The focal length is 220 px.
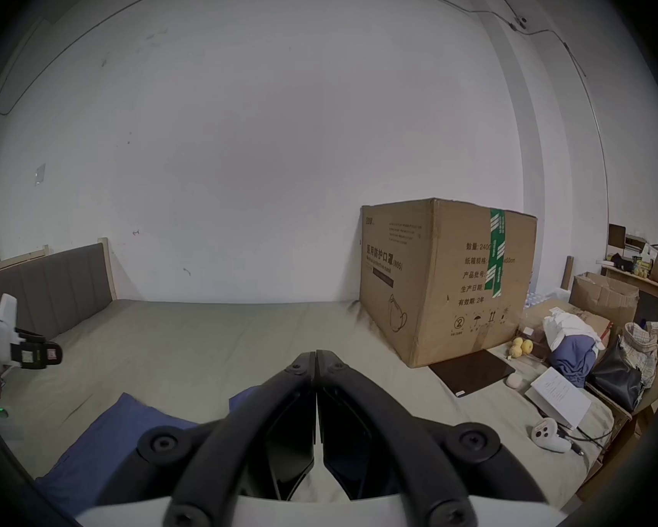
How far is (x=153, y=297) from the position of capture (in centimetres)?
98.6

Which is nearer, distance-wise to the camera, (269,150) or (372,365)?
(372,365)

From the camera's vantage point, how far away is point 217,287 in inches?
41.20

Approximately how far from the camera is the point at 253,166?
0.958 m

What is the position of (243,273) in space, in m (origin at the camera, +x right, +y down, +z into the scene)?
(-0.434, 0.054, 1.058)

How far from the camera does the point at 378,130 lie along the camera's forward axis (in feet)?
3.344

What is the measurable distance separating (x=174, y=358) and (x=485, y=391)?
94.3 centimetres

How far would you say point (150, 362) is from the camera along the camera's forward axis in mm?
497

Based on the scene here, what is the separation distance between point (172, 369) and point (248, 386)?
10.07 inches

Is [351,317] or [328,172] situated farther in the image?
[328,172]

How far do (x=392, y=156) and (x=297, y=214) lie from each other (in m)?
0.602

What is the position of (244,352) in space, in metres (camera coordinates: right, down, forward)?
(-0.278, 0.295, 0.649)

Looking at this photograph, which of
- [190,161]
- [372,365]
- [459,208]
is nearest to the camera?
[459,208]

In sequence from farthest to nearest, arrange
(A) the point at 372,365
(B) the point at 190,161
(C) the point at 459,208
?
(B) the point at 190,161 > (A) the point at 372,365 > (C) the point at 459,208

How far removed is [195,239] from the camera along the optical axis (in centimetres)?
97.8

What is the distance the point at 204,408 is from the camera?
39.3 centimetres

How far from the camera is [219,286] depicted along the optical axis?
3.435ft

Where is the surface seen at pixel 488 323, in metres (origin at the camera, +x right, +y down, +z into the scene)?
(0.556, 0.210, 0.613)

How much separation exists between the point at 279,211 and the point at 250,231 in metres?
0.174

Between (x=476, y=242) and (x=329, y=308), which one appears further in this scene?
(x=329, y=308)

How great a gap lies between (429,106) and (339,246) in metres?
1.049

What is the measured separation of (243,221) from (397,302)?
31.06 inches

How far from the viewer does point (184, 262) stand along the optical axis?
3.243 ft
